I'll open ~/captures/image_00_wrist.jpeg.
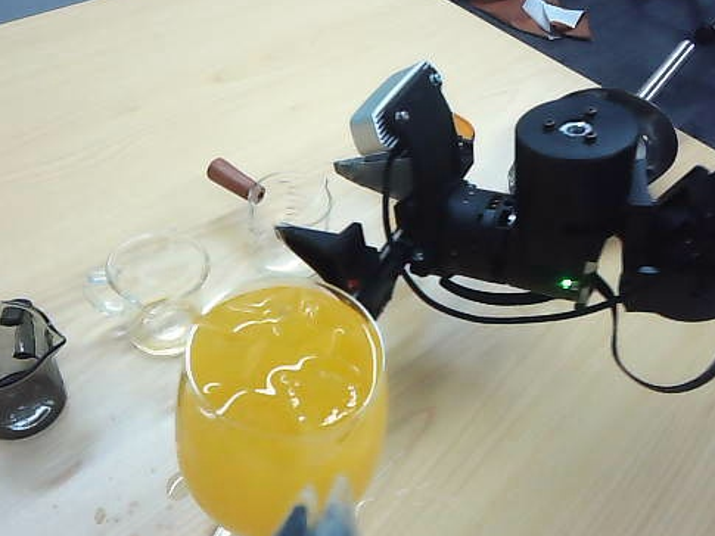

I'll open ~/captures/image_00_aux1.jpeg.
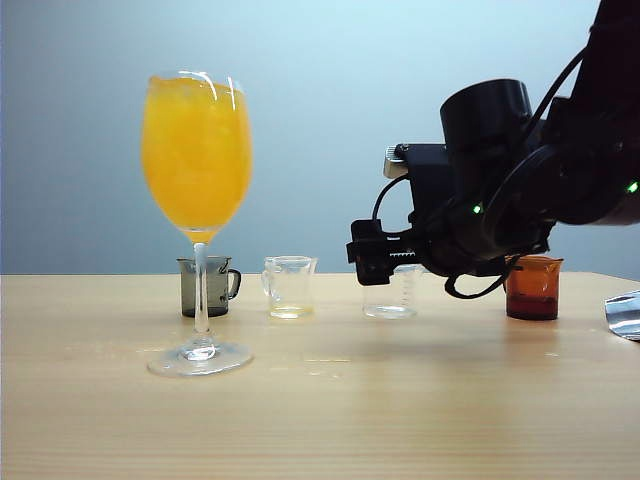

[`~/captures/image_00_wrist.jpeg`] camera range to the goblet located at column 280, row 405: 8 inches
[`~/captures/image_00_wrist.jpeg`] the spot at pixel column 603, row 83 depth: 90 inches
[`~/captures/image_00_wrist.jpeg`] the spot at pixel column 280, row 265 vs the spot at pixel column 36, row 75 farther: The spot at pixel column 36, row 75
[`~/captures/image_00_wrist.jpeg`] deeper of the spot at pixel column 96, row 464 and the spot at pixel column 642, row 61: The spot at pixel column 642, row 61
